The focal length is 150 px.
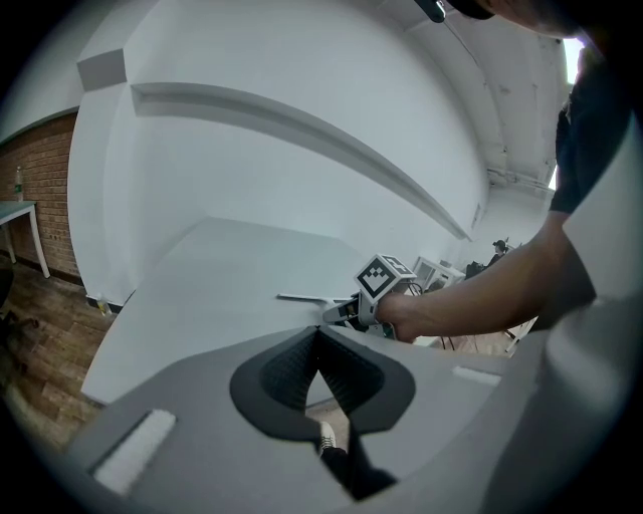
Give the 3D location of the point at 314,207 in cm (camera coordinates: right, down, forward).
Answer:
(-3.2, -34.4, 109.1)

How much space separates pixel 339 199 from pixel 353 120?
0.573 m

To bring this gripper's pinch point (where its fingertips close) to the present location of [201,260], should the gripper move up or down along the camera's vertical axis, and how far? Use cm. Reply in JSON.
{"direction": "up", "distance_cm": 3.2}

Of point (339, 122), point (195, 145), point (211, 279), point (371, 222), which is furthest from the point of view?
point (371, 222)

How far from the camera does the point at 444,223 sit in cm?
204.8

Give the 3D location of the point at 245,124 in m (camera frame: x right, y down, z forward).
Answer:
(-0.430, -0.756, 0.678)

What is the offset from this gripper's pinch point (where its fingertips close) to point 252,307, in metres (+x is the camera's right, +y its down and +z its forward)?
(-0.158, 0.069, 0.206)

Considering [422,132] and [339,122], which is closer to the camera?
[339,122]

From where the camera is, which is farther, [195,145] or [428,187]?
[428,187]

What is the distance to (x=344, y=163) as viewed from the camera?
1.028 metres

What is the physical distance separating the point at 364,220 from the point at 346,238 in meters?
0.239

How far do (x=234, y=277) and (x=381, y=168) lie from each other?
137.2 centimetres

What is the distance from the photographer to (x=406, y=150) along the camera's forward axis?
1080 millimetres

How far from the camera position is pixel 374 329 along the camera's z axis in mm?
243

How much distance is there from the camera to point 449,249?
2566 millimetres

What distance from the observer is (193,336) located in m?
0.197

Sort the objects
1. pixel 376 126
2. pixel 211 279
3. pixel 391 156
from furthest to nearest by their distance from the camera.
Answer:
pixel 391 156
pixel 376 126
pixel 211 279

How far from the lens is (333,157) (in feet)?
3.206

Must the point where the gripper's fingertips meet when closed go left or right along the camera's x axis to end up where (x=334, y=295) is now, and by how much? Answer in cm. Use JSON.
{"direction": "right", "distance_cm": 3.8}

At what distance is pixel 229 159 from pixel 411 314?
42.27 inches

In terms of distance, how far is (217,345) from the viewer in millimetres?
204

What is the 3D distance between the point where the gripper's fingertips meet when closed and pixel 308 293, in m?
0.332

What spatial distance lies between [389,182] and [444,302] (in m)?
1.395

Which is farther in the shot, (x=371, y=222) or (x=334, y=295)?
(x=371, y=222)

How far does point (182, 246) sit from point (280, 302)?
16.59 inches

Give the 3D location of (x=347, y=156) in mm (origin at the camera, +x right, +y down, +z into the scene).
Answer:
(209, -734, 1014)

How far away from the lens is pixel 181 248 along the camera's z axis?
417 mm
